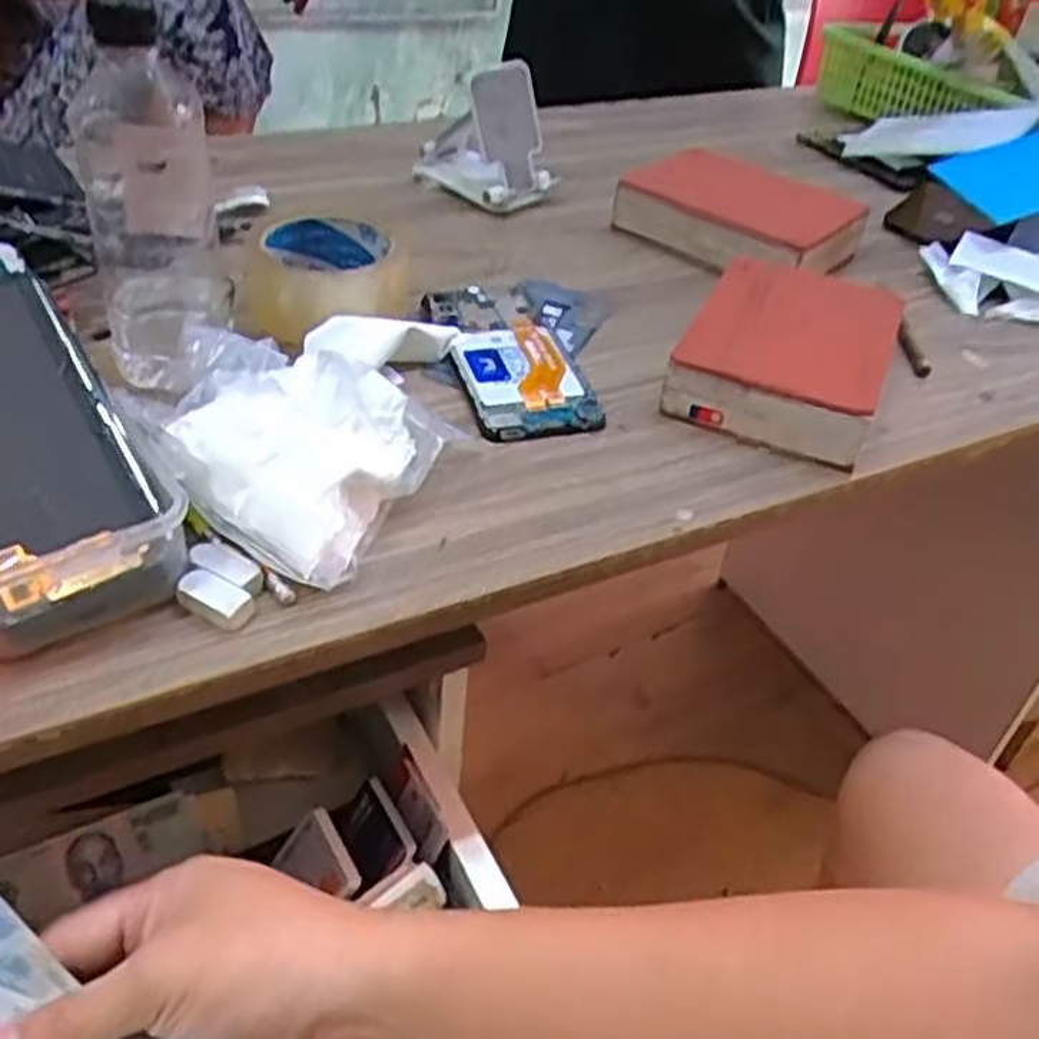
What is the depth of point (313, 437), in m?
0.45
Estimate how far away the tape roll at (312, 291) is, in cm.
61.8
